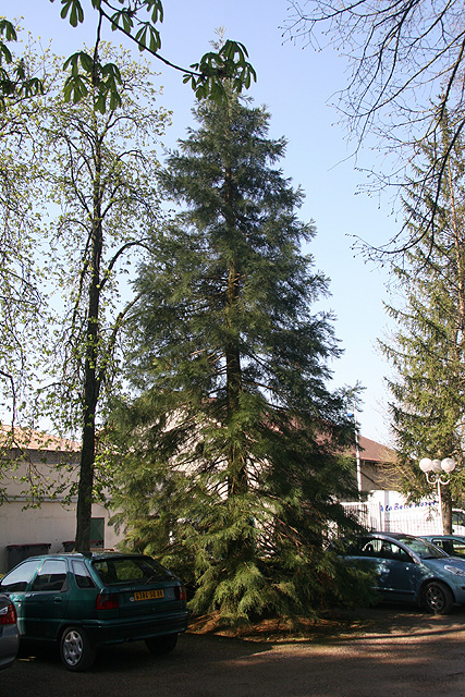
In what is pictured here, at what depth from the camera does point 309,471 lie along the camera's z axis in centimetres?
1152

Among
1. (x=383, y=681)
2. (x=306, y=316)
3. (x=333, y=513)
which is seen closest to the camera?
(x=383, y=681)

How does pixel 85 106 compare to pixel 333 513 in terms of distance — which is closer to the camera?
pixel 333 513

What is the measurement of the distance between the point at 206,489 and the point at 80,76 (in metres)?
7.27

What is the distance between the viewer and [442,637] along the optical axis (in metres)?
9.91

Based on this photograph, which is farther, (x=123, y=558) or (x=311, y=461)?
(x=311, y=461)

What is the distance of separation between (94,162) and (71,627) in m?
9.64

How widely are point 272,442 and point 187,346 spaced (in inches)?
103

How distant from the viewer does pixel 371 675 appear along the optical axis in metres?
7.33

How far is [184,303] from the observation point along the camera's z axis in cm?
1232

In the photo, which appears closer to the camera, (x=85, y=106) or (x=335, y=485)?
(x=335, y=485)

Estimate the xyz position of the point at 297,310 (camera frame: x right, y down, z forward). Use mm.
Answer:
(1371, -788, 12656)

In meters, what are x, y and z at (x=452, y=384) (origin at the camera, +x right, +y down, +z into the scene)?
(8.28, 1.37, 22.70)

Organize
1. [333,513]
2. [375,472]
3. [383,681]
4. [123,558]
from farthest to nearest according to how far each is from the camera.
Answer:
[375,472] → [333,513] → [123,558] → [383,681]

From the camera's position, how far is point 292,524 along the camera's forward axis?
10633 mm

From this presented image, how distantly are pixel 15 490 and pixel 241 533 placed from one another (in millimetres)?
15565

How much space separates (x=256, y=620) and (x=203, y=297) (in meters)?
6.21

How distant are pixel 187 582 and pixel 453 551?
9530mm

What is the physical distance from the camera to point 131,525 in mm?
11164

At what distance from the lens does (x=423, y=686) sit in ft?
22.3

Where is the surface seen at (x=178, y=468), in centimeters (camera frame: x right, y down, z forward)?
(-103, 228, 1144)

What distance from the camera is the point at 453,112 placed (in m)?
6.75

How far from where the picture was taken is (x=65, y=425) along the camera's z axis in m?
12.1
